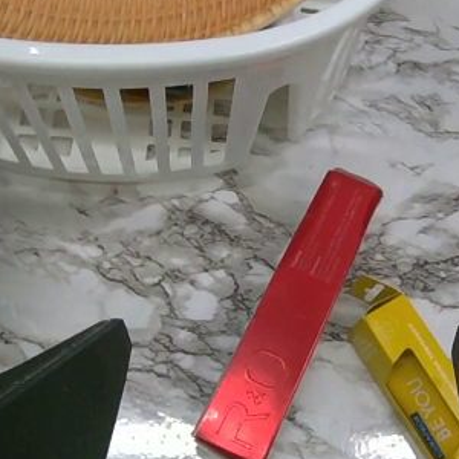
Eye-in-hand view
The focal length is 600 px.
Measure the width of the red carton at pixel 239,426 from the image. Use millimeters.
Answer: ~39 millimeters
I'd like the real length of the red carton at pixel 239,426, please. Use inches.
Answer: ~7.3 inches
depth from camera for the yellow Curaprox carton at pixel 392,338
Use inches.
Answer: ~14.2 inches
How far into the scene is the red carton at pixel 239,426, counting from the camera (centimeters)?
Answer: ~32.1 centimeters
